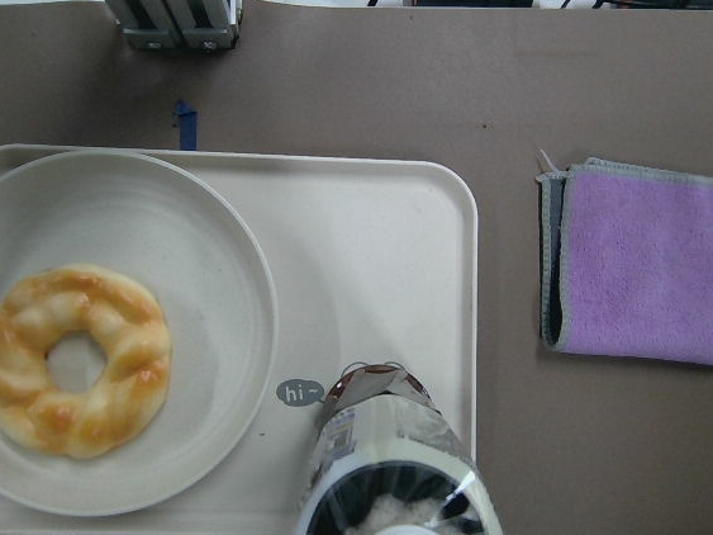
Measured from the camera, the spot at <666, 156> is 15 in away.
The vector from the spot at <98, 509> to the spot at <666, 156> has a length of 16 in.
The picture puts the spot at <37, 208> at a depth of 13 in.
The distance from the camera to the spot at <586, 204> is 14 in.
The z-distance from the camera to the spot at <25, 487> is 13 in.
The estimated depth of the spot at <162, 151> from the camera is 14 in.
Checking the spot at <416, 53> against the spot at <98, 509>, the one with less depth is the spot at <98, 509>.
